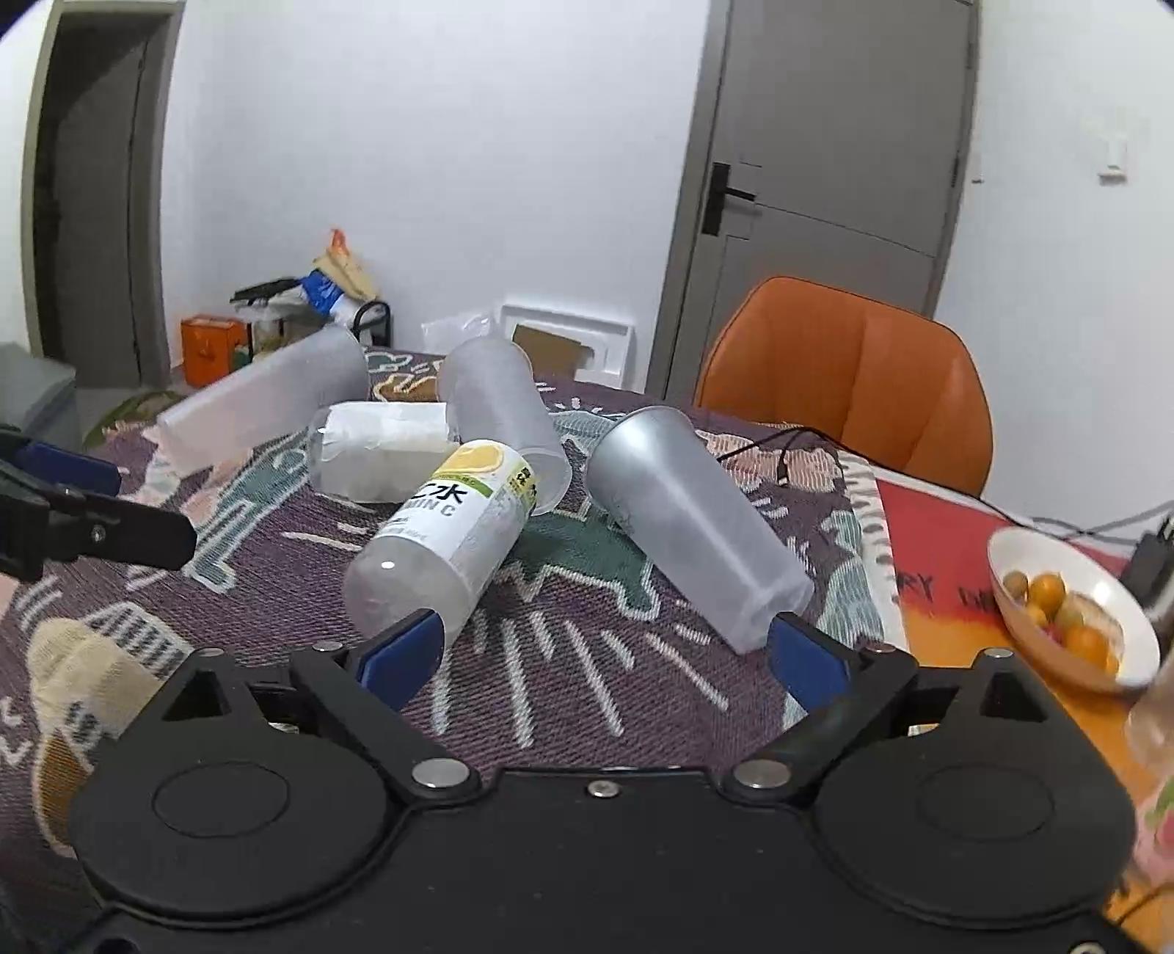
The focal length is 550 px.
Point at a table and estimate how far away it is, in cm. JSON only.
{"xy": [587, 660], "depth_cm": 26.5}
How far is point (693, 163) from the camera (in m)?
1.433
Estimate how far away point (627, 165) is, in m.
1.489
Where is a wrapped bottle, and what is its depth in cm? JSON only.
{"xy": [382, 448], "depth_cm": 32.2}
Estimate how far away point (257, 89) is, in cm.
146.9
